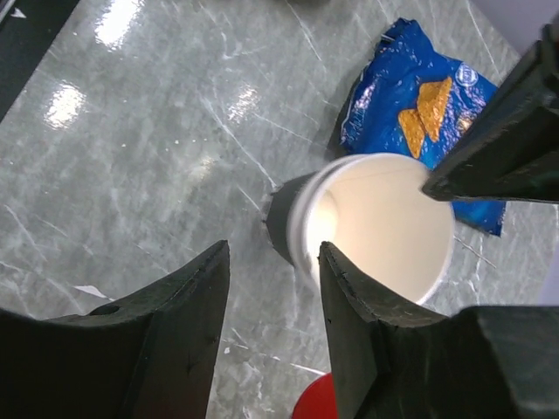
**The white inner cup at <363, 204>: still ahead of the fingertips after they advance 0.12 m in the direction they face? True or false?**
False

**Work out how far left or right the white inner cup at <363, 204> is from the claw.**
Right by 0.052 m

